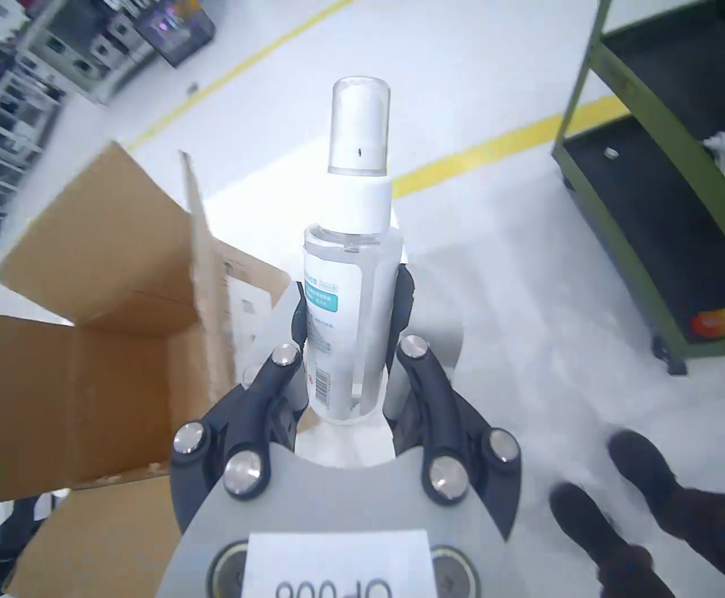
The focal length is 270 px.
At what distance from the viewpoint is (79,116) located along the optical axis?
3.13 m

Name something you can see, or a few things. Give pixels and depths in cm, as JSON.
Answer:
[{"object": "blue-labelled spray bottle", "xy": [348, 265], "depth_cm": 9.5}]

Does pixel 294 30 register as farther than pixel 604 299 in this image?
Yes

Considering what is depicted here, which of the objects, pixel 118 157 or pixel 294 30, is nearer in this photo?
pixel 118 157

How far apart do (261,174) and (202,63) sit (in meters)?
2.56

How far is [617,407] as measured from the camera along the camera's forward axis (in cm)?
68.8

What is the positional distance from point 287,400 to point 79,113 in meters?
5.10

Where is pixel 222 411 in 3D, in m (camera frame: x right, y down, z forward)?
(-0.036, 0.034, 0.077)

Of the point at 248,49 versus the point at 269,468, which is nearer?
the point at 269,468

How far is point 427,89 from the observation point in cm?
119.0

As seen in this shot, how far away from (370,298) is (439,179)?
1.12m

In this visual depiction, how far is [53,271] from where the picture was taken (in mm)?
335

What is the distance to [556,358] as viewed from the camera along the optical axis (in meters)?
0.78

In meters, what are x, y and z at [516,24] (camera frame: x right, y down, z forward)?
(0.779, -1.219, 1.096)

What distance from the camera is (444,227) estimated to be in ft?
3.31

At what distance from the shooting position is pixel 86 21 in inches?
89.95

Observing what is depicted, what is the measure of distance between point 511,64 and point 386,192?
150.8cm

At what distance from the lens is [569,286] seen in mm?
804
